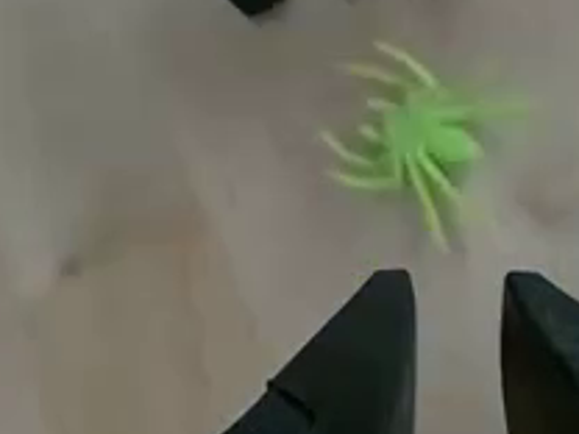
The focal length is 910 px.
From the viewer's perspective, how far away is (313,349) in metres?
0.08

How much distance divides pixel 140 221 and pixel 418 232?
54mm

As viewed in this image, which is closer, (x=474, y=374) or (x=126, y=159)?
(x=474, y=374)

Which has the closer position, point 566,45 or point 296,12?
point 566,45

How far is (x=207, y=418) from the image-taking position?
0.16 m

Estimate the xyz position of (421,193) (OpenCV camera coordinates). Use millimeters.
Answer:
(22, -4, 147)

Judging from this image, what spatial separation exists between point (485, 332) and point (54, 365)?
8.3cm

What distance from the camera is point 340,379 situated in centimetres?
7.7

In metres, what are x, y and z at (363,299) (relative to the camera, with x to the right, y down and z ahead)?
(0.008, 0.009, 0.096)

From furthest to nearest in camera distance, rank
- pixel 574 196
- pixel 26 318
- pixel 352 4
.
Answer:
pixel 26 318
pixel 352 4
pixel 574 196

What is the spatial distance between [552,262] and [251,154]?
0.186ft

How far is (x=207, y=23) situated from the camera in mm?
170

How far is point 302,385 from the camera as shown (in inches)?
3.00

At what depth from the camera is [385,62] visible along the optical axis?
153 mm

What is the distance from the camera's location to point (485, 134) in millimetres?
144

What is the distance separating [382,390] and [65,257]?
0.377ft

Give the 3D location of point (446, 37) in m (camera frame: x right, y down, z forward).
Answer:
(0.027, -0.030, 0.149)

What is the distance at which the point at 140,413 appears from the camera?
0.17 m

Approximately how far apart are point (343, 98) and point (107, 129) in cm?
4.9

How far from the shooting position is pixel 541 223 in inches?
5.44

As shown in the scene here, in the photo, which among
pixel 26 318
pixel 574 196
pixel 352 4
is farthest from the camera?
pixel 26 318

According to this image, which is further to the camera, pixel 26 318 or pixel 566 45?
pixel 26 318
